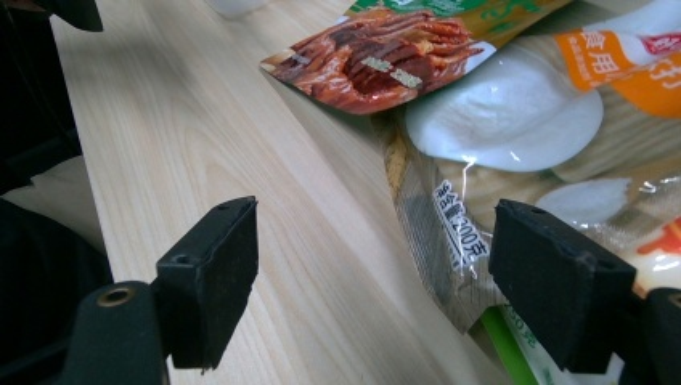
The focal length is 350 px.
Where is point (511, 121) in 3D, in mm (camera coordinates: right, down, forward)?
(74, -31, 149)

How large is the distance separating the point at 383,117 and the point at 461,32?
67 millimetres

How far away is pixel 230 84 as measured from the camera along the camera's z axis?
0.848 ft

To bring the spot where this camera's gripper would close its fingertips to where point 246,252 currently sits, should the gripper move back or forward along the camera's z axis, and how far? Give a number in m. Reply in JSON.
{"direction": "back", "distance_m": 0.022}

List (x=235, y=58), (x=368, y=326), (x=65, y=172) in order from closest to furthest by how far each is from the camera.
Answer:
1. (x=368, y=326)
2. (x=235, y=58)
3. (x=65, y=172)

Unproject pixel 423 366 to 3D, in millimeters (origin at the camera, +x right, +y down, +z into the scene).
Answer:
(32, 67, 133)

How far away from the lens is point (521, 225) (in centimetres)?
8.2

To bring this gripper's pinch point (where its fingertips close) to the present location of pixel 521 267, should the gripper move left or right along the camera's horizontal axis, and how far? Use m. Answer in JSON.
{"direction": "right", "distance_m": 0.034}

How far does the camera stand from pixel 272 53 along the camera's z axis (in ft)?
0.896

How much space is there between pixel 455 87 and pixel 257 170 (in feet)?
0.381

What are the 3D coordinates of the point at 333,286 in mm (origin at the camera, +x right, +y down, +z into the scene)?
(-3, 42, 157)

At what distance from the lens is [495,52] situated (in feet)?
0.573

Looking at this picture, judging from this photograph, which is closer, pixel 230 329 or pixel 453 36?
pixel 230 329

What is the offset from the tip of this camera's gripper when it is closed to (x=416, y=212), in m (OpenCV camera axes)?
(0.023, 0.002, 0.032)

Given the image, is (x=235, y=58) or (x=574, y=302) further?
(x=235, y=58)

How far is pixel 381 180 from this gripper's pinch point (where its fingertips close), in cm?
7.6

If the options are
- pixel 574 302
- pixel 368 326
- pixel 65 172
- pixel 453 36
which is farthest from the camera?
pixel 65 172

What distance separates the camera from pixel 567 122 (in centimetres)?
14.1

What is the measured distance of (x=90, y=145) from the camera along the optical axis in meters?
0.243

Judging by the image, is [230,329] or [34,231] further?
[34,231]

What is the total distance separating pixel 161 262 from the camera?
0.065 meters

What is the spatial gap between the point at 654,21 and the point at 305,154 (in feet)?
0.698

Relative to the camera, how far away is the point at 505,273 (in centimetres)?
9.1

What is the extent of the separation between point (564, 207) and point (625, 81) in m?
0.081

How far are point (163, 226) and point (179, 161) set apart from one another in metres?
0.048

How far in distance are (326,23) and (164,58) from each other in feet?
0.462

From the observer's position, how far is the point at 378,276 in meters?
0.156
